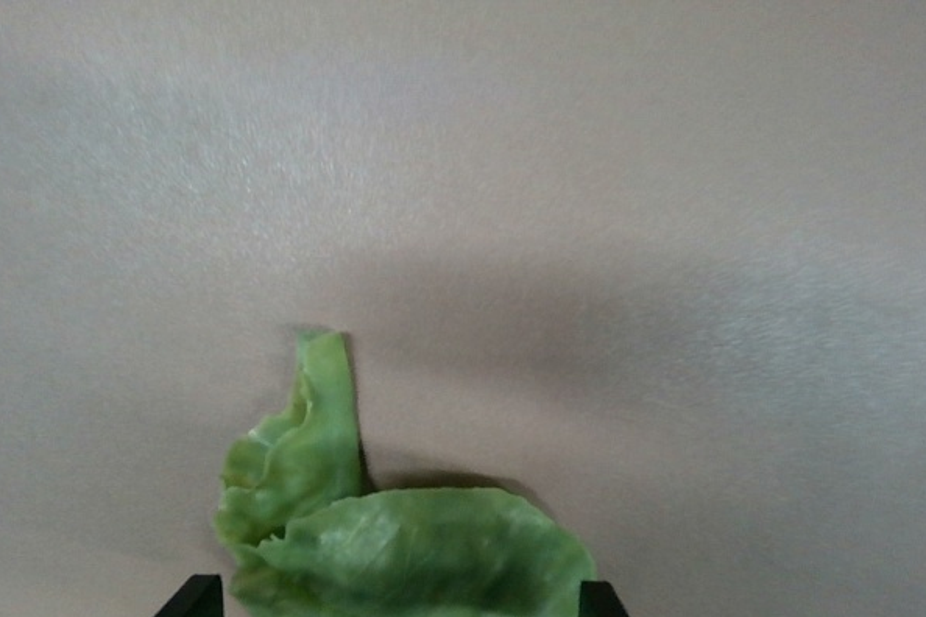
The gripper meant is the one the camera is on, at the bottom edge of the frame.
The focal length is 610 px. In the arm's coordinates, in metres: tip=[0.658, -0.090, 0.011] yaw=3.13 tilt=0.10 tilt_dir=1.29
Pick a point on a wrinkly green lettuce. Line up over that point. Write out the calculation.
Wrinkly green lettuce: at (412, 611)
Spot straight below the gripper: (401, 608)
Gap right in the image ~ 0.003 m
Gap up in the image ~ 0.002 m
Image right, in the arm's axes = (cos(yaw), sin(yaw)) = (cos(3.13), sin(3.13)) = (-1.000, 0.012)
Image up, in the arm's axes = (-sin(yaw), cos(yaw)) = (-0.012, -1.000)
Move = gap right * image right + gap up * image up = 0.003 * (-1.000, 0.012) + 0.002 * (-0.012, -1.000) = (-0.003, -0.002) m
Target = tip + move = (0.658, -0.090) + (-0.003, -0.002) = (0.655, -0.092) m
Distance to move = sqrt((-0.003)**2 + (-0.002)**2) = 0.004 m
Already lined up (within 0.02 m)? 0.004 < 0.02, so yes
